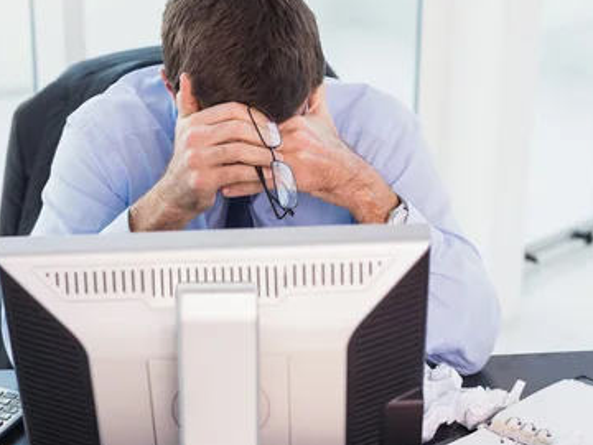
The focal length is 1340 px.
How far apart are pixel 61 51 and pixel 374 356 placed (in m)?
1.67

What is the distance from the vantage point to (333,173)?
66.3 inches

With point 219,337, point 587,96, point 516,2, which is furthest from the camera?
point 587,96

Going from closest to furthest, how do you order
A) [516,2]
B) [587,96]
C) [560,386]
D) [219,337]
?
[219,337], [560,386], [516,2], [587,96]

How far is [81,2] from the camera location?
111 inches

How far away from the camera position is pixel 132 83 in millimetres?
2026

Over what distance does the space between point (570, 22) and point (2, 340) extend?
90.9 inches

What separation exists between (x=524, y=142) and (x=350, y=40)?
21.0 inches

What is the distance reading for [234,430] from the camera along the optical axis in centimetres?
129

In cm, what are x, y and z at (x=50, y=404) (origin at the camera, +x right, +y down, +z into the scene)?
(-25, 18, 134)

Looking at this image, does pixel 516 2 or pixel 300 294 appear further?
pixel 516 2

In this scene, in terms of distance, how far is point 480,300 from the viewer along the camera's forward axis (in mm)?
1815

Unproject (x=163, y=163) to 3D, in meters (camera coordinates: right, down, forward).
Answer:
(-0.20, -0.09, 1.97)

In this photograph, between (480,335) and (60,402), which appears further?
(480,335)

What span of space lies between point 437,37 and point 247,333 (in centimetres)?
234

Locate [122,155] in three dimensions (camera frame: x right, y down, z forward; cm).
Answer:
(-25, -10, 193)

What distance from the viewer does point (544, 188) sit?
4.03m

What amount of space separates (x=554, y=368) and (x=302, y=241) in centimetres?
65

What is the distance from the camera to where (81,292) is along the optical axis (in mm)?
1276

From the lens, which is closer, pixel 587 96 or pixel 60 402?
pixel 60 402

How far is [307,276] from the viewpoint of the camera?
1.28m

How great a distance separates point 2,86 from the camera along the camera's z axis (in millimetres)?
3090

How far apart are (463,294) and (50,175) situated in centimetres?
65
